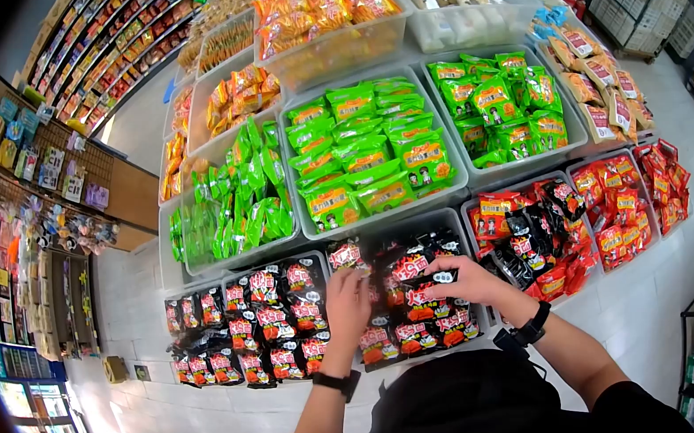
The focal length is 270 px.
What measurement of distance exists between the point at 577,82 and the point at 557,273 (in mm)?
451

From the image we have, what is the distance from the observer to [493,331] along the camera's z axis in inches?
19.02

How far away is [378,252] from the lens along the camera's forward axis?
0.61 m

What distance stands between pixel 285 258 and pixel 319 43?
1.531 feet

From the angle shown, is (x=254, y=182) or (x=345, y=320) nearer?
(x=345, y=320)

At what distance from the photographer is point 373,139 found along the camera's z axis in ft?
1.47

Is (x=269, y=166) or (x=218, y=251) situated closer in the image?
(x=269, y=166)

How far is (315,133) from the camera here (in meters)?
0.52

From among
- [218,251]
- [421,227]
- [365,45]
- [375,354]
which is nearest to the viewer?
[365,45]

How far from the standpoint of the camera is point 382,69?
0.53 m

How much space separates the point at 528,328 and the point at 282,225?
450 mm

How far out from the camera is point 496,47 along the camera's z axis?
489mm

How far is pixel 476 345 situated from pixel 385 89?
0.57m

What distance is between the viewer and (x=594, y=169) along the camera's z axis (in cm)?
49.5

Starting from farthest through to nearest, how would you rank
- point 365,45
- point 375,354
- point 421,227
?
point 421,227 → point 375,354 → point 365,45

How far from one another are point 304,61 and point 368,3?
0.550 feet

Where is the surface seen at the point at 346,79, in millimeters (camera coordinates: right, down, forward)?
(-7, -302, 548)

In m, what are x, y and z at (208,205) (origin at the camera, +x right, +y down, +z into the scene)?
(-0.454, -0.035, 0.808)

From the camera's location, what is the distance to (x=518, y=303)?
34.3 centimetres

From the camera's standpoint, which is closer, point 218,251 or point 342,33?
point 342,33

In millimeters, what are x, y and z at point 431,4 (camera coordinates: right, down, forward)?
(169, -463, 435)

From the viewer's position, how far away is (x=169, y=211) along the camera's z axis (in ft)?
2.68

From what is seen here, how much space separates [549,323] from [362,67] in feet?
1.99
